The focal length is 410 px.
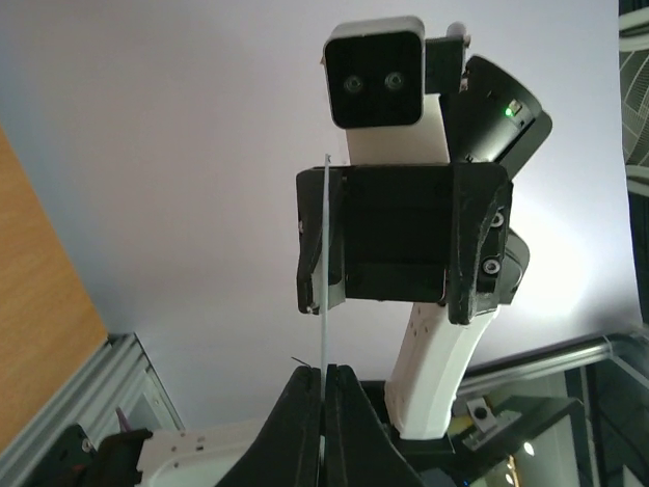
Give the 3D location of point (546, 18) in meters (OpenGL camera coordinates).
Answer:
(0.324, 0.329, -0.590)

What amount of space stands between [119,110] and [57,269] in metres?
0.26

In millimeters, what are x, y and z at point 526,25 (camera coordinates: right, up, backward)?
(296, 319, -592)

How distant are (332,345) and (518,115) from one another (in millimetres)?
587

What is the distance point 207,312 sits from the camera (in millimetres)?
734

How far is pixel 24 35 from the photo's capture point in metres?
0.57

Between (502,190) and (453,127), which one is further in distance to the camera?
(453,127)

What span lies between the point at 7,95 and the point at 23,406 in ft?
1.47

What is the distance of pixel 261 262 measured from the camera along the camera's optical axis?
2.313 ft

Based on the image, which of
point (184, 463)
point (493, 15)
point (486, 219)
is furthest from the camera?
point (493, 15)

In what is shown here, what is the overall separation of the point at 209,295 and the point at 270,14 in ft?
1.53

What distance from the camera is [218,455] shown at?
422mm

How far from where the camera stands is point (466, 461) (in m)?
0.68

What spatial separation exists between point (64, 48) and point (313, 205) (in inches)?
24.43

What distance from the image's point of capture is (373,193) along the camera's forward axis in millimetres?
195

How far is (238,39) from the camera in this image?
0.59 meters

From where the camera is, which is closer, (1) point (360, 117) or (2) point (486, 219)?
(2) point (486, 219)

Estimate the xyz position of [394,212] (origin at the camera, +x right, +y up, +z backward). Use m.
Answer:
(0.034, 0.015, -0.199)

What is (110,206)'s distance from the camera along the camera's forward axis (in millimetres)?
660

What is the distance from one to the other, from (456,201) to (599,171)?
66.8 centimetres

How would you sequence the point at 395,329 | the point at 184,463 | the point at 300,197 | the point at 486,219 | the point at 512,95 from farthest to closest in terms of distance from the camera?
the point at 395,329 > the point at 184,463 > the point at 512,95 > the point at 300,197 > the point at 486,219

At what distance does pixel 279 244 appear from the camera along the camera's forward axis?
69.6 cm
